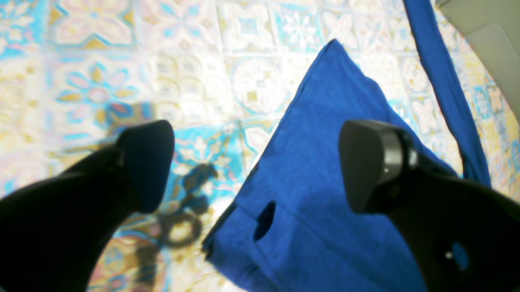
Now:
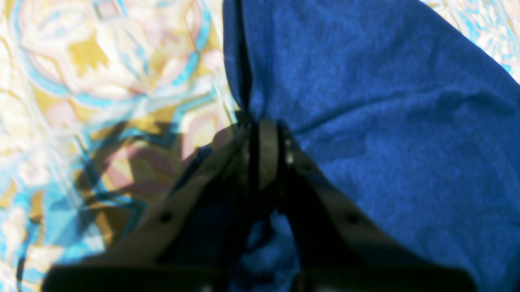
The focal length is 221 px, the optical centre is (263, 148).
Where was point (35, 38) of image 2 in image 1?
[238, 87]
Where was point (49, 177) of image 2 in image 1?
[232, 132]
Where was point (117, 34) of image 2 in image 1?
[261, 92]
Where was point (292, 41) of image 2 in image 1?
[317, 107]
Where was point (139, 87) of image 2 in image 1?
[265, 110]
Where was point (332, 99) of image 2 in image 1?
[328, 132]
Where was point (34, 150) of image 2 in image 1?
[230, 122]
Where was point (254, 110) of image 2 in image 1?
[301, 128]
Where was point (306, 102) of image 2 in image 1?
[319, 130]
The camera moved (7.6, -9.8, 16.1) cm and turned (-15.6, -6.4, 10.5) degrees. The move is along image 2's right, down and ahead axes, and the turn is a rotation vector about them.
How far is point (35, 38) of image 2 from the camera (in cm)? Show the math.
Same point in image 1: (238, 87)
Lens distortion: too large to triangulate
Depth by eye: about 9.3 cm
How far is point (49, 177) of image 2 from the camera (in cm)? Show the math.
Same point in image 1: (232, 132)
Lens distortion: small
Without the rotation = (232, 132) rotated by (15.6, 6.4, -10.5) degrees = (248, 74)
Disparity in x = 248 - 49 = 199 px
Pixels from centre = 248 - 263 = -15 px
Depth = (focal length * move right - pixels from centre * move ahead) / disparity = (221 * 7.6 - (-15) * 16.1) / 199 = (1679.6 - (-241.5)) / 199 = 1921.1 / 199 = 9.7 cm
